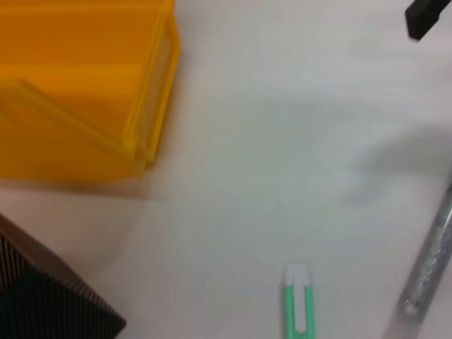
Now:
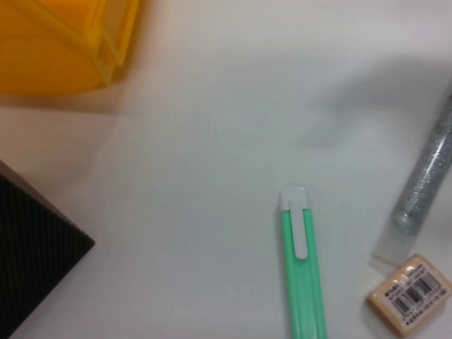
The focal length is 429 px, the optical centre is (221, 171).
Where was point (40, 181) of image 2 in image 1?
[78, 262]
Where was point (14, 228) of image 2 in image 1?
[63, 323]
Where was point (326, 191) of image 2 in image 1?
[338, 277]
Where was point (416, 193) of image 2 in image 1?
[420, 284]
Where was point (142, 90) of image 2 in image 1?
[169, 176]
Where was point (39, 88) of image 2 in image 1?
[80, 177]
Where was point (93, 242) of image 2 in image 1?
[125, 322]
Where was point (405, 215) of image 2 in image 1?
[411, 303]
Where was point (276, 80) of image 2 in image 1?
[290, 169]
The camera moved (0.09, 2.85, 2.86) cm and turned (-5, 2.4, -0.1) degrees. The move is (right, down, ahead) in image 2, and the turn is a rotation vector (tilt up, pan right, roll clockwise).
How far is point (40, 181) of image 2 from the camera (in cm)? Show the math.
Match in image 1: (78, 262)
Lens distortion: small
Without the rotation = (78, 262) rotated by (5, -2.4, 0.1) degrees = (60, 224)
Shift in y = 224 - 181 = 43 px
Pixels from centre = 224 - 171 = 53 px
Depth = (focal length * move down - pixels from centre * move ahead) / shift = (429 * 2.85 - 53 * 2.86) / 43 = (1222.65 - 151.58) / 43 = 1071.07 / 43 = 24.9 cm
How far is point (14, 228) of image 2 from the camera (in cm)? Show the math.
Match in image 1: (63, 323)
Lens distortion: small
Without the rotation = (63, 323) rotated by (5, -2.4, 0.1) degrees = (47, 284)
Shift in y = 284 - 228 = 56 px
Pixels from centre = 284 - 171 = 113 px
Depth = (focal length * move down - pixels from centre * move ahead) / shift = (429 * 2.85 - 113 * 2.86) / 56 = (1222.65 - 323.18) / 56 = 899.47 / 56 = 16.1 cm
